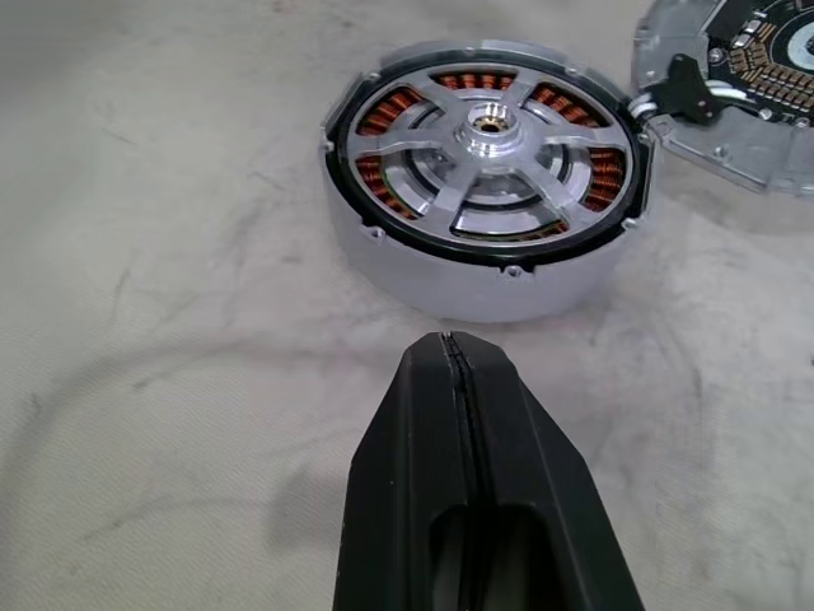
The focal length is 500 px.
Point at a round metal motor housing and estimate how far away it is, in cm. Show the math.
Position in the image: (487, 164)
Endpoints: (326, 181), (649, 181)
Size in pixels = 649 - 326 = 323 px
Real size ≈ 9.2 cm
Depth = focal length · real size / size in pixels = 500 · 9.2 / 323 = 14.2 cm
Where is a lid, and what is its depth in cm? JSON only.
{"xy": [721, 66], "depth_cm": 14.5}
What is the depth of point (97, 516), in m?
0.120
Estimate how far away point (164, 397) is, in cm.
13.5
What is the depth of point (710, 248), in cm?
16.3
